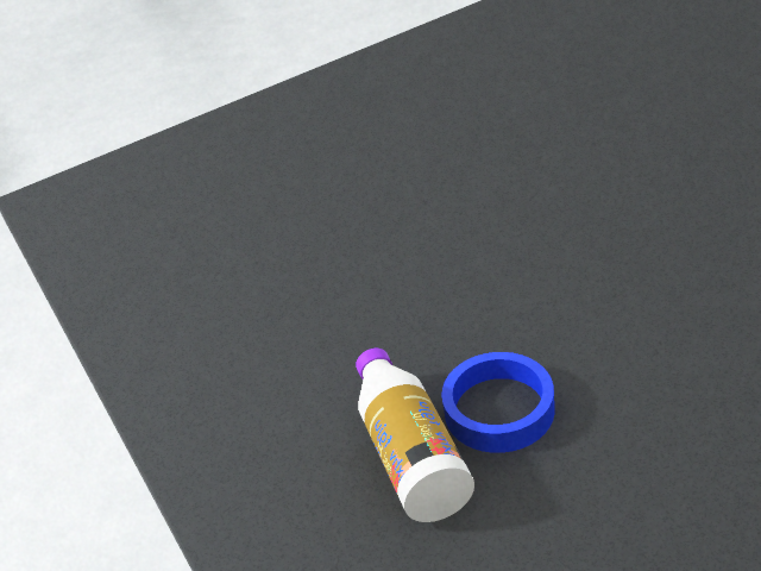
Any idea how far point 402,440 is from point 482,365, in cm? 13.3
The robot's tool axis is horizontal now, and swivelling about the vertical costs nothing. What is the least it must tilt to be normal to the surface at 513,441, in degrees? 0
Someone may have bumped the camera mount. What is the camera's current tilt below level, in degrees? 40
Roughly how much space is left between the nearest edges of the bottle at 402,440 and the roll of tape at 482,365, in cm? 1.0
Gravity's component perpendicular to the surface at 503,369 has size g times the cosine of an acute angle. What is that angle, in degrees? 90
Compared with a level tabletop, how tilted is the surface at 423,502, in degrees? 90
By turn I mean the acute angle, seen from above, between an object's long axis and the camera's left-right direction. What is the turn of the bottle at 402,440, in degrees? 71
